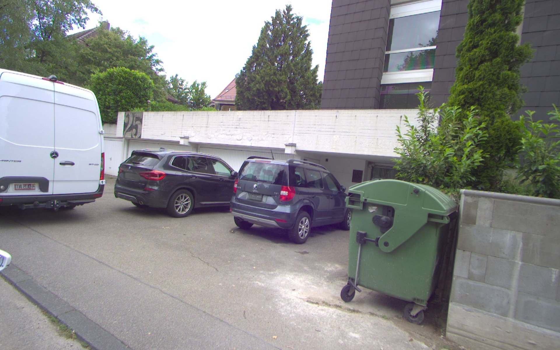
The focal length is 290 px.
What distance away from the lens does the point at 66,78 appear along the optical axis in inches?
839

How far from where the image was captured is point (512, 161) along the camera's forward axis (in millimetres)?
4202

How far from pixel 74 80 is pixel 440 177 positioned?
82.5 feet

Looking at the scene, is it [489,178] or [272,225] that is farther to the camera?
[272,225]

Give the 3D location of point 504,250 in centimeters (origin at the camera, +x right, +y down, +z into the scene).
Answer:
(201, 59, 260)

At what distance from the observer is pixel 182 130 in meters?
12.9

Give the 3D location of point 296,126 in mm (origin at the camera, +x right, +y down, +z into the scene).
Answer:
(509, -1865, 9890)

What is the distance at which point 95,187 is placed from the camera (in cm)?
599

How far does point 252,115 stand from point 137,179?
524cm

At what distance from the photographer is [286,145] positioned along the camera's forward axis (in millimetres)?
9736

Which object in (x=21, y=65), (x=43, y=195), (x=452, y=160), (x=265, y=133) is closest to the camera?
(x=452, y=160)

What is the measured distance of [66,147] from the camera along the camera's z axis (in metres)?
5.45

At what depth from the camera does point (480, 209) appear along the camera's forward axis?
2.70m

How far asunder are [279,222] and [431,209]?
10.4 feet

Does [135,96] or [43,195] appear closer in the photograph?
[43,195]

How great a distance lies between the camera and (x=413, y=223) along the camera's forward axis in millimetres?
2881

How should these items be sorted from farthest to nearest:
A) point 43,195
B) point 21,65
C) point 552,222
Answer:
point 21,65
point 43,195
point 552,222

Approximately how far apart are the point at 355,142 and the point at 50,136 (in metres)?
7.40

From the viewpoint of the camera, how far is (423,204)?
284 cm

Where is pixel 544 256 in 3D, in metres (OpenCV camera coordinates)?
(2.24, 0.61, 2.45)

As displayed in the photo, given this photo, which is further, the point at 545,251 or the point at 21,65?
the point at 21,65

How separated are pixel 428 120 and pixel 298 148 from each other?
5524 mm

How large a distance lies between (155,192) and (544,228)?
6633 millimetres
